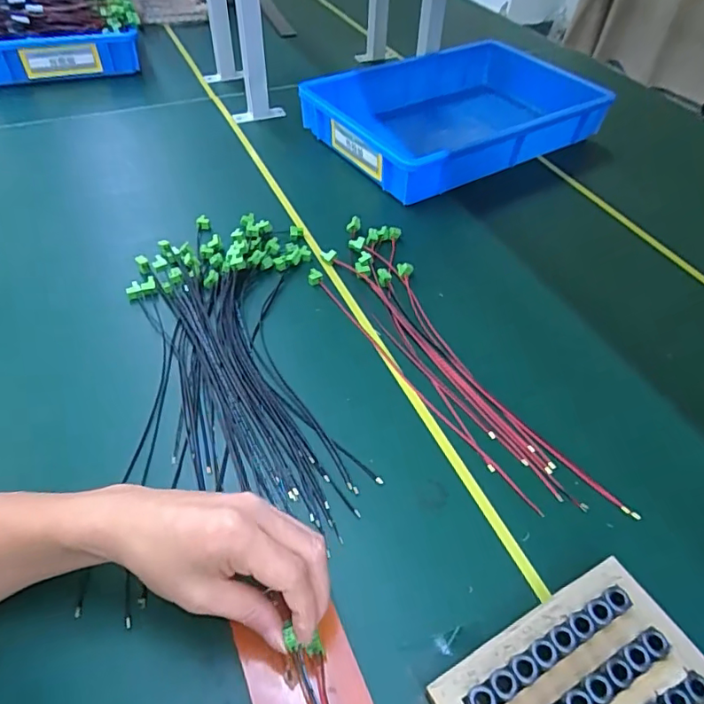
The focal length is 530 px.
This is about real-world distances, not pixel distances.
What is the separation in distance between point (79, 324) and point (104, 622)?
329mm

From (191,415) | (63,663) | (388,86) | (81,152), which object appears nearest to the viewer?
(63,663)

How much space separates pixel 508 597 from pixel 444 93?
0.86m

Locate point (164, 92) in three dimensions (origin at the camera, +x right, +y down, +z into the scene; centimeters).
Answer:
(-32.9, -45.5, 92.7)

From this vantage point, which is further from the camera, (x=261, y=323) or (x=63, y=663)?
(x=261, y=323)

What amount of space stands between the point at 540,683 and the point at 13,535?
1.162ft

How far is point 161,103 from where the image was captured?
0.91 meters

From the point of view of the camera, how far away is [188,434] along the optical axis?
47.8 centimetres

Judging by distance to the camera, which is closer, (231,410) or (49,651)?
(49,651)

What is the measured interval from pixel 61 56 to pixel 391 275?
2.397ft

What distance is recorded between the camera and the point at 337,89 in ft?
2.83

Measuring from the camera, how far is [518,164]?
32.39 inches

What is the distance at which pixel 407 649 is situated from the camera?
37.7cm

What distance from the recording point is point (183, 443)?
471 millimetres

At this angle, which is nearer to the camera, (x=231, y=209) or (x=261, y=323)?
(x=261, y=323)

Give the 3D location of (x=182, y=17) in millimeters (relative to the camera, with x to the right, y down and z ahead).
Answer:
(-369, -727, 1148)

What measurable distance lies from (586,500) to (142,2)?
1288 millimetres

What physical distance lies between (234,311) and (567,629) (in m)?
0.42

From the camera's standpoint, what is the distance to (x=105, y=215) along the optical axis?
70.7 centimetres

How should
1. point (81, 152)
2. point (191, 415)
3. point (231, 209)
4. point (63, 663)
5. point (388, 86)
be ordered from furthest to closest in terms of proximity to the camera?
point (388, 86), point (81, 152), point (231, 209), point (191, 415), point (63, 663)

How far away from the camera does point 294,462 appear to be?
18.37 inches

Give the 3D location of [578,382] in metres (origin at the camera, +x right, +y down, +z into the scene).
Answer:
(0.267, 0.036, 0.622)

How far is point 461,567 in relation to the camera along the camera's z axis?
0.42 meters
